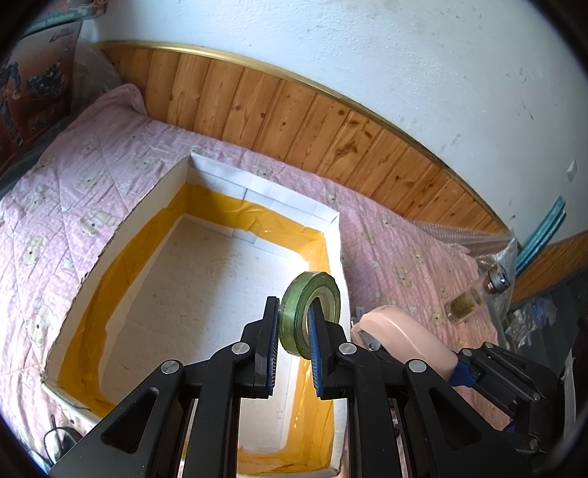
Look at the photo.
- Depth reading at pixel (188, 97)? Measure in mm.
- approximately 471 millimetres
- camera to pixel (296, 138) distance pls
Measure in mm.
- approximately 550 millimetres
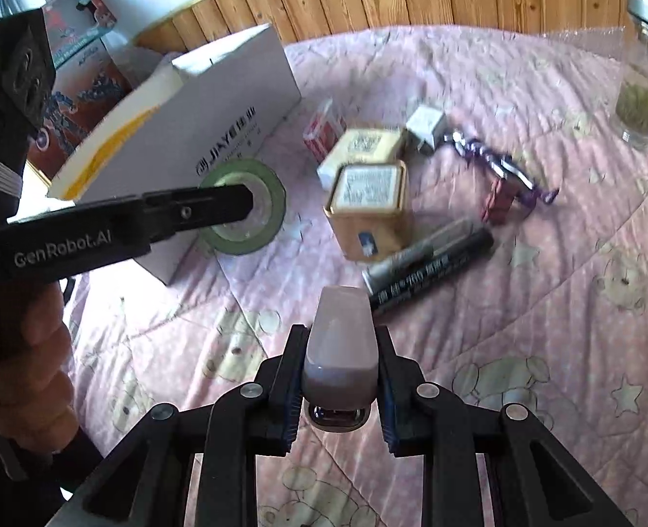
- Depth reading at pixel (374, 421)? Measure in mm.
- approximately 147 millimetres
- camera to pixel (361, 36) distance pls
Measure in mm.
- approximately 466 millimetres
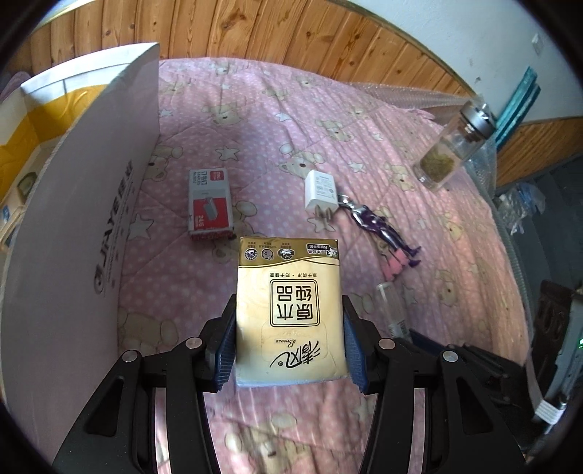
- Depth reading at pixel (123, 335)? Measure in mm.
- approximately 123 millimetres
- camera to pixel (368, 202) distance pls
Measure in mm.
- approximately 265 millimetres
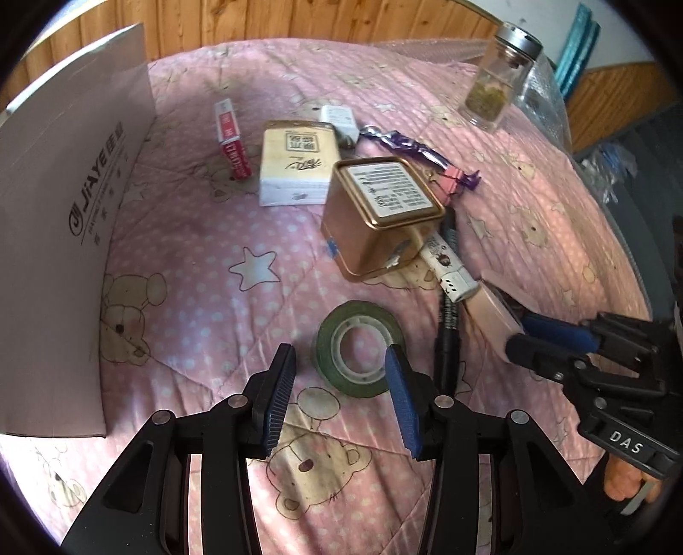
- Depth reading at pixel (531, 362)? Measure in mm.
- approximately 108 millimetres
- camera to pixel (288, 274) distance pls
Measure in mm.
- approximately 144 millimetres
